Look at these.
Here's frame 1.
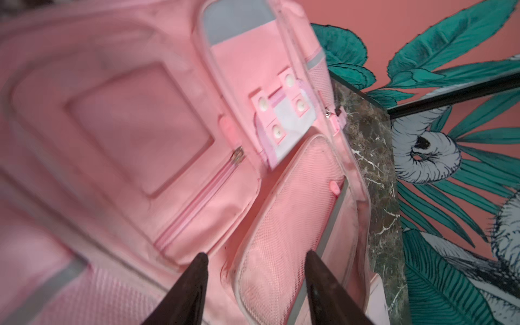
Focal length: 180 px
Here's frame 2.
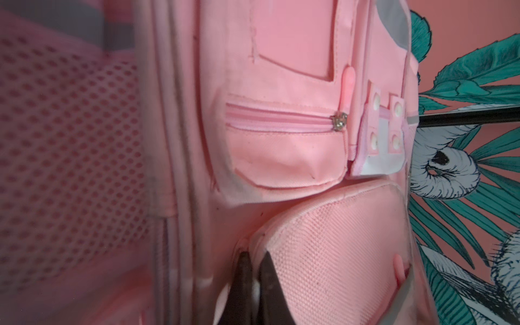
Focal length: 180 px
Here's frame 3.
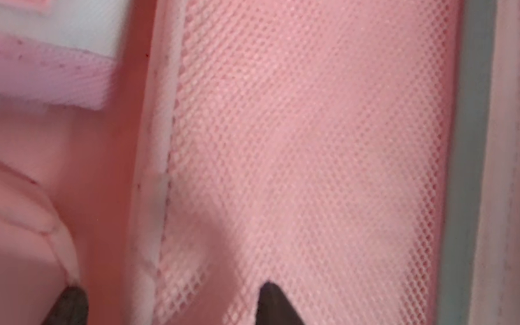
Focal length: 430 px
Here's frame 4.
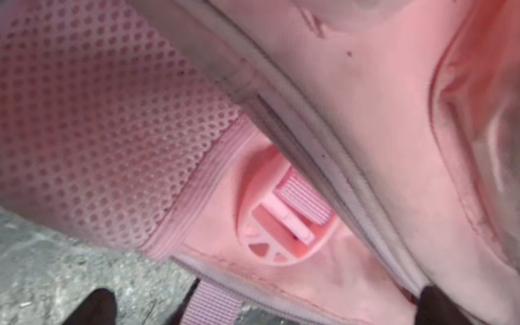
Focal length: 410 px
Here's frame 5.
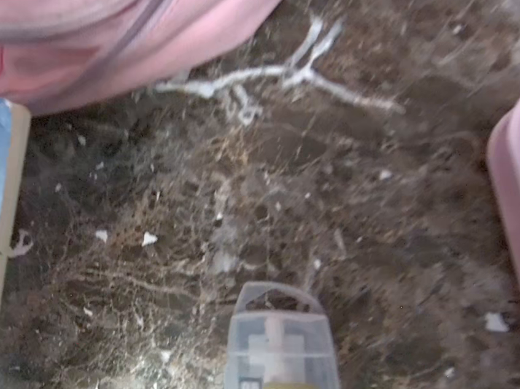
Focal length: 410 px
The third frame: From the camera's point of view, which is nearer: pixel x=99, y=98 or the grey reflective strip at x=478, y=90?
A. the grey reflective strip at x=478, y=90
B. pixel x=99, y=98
B.
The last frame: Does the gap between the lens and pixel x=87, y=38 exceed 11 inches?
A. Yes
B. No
B.
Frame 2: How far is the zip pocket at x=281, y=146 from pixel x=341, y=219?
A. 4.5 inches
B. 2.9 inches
B.
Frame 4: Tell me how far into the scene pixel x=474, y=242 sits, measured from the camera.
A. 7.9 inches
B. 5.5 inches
B.
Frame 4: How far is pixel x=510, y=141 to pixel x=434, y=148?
0.8 inches
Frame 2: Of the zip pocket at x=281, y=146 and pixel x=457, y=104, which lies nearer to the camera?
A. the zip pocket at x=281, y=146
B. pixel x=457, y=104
A.
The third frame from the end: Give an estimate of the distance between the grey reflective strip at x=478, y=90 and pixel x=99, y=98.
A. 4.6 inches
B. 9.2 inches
A.
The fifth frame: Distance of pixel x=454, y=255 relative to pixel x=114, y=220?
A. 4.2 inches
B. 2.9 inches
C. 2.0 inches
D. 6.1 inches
D.
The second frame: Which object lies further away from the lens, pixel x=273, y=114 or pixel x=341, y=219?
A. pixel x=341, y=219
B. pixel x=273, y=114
A.
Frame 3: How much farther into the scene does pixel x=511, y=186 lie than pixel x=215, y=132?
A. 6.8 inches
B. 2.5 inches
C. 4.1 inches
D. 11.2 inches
B.
